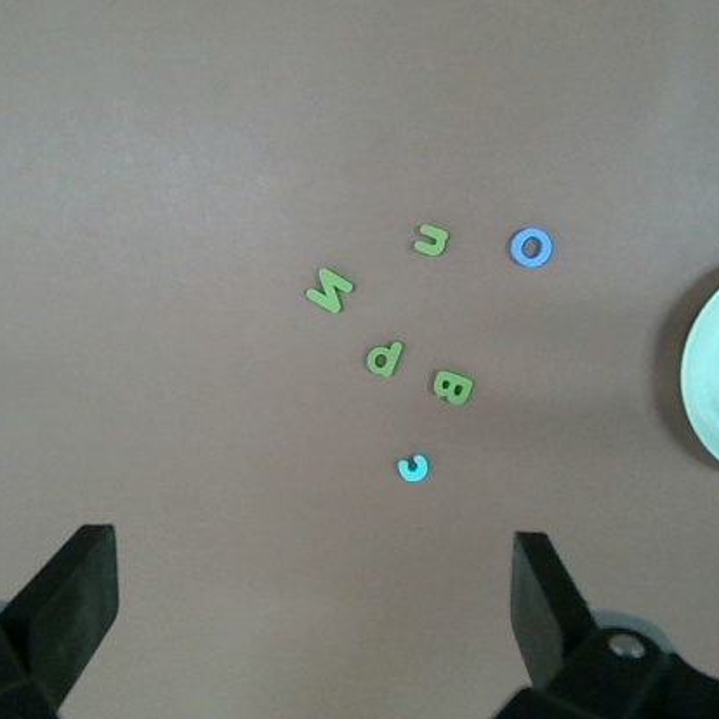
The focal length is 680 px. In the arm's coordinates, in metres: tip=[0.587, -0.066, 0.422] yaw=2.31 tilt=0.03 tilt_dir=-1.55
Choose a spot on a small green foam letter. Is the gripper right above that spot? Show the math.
Small green foam letter: at (454, 388)
Going straight down, the gripper lands at: (356, 346)
Offset right in the picture ~ 0.085 m
Offset up in the picture ~ -0.038 m
Picture right, in the arm's axes = (cos(yaw), sin(yaw)) = (cos(2.31), sin(2.31)) = (-0.674, 0.739)
Picture up, in the arm's axes = (-sin(yaw), cos(yaw)) = (-0.739, -0.674)
Move = offset right * picture right + offset up * picture up = 0.085 * (-0.674, 0.739) + (-0.038) * (-0.739, -0.674) = (-0.029, 0.088) m
Target = tip + move = (0.587, -0.066) + (-0.029, 0.088) = (0.558, 0.022) m
Distance to move = sqrt((-0.029)**2 + 0.088**2) = 0.093 m
Lined up (within 0.02 m)? 0.093 >= 0.02, so no
